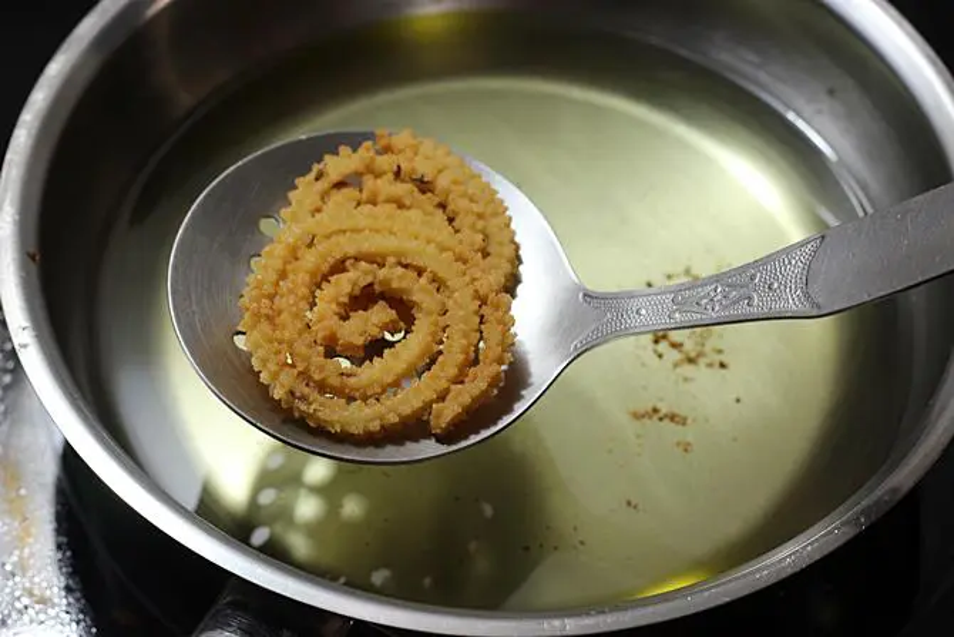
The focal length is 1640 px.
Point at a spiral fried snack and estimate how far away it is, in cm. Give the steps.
Pixel: (385, 291)
Endpoints: (336, 433), (433, 143)
Apparent size = √((433 − 336)² + (433 − 143)²) = 306 px
Actual size ≈ 7.0 cm
Depth = focal length × actual size / apparent size = 1640 × 7.0 / 306 = 37.5 cm
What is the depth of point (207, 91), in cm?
45.0
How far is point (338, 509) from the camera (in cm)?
39.4
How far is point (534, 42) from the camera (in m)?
0.470
